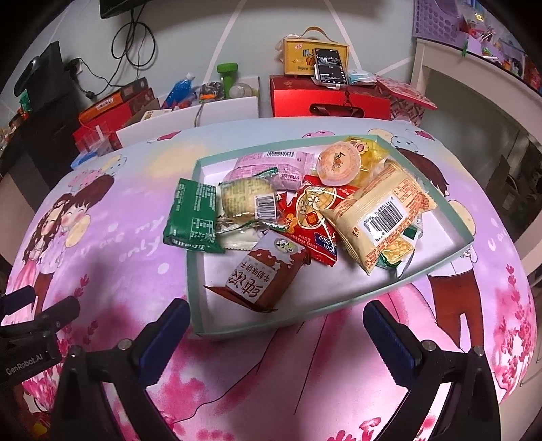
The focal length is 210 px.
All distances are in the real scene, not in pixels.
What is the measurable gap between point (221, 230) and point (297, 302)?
0.09 metres

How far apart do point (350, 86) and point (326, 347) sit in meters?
0.67

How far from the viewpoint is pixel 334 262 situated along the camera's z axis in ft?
0.57

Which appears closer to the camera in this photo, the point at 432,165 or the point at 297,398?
the point at 297,398

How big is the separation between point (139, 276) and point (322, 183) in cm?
22.0

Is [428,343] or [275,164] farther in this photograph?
[275,164]

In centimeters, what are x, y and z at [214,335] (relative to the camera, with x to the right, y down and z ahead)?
(-4.6, 7.3, 14.1)

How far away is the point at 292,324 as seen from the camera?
0.15 metres

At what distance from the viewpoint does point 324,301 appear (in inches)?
6.58

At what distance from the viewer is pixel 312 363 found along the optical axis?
13.8cm

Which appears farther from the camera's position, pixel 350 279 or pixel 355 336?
pixel 350 279

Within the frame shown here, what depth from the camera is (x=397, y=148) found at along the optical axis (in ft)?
0.98

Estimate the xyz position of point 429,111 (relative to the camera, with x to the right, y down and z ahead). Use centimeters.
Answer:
(72.8, -60.1, 63.4)

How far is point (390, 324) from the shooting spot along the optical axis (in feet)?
0.26

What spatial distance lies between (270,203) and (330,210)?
2.10 inches

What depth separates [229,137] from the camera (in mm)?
354

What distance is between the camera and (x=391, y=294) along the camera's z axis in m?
0.16
